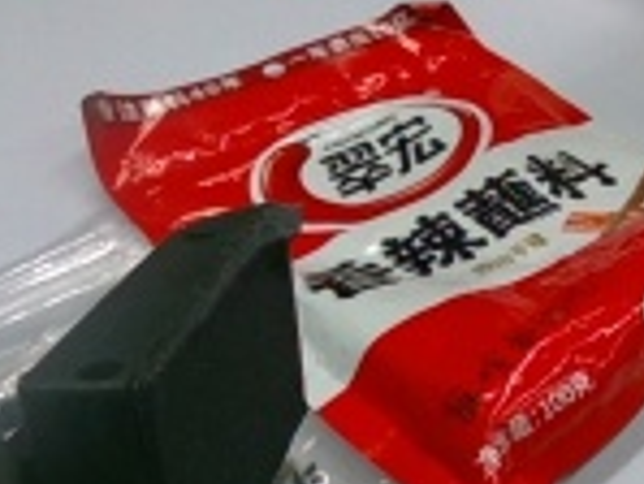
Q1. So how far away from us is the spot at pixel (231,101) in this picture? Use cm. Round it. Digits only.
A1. 36

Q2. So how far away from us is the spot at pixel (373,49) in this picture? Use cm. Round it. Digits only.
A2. 38

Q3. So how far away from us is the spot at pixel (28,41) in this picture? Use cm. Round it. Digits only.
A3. 42

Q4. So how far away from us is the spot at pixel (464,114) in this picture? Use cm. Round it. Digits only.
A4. 34

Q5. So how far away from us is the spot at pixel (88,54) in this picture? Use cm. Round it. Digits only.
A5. 41

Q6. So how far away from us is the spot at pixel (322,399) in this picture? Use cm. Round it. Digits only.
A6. 24

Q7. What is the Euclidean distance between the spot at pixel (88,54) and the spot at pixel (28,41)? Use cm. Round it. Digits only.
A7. 3

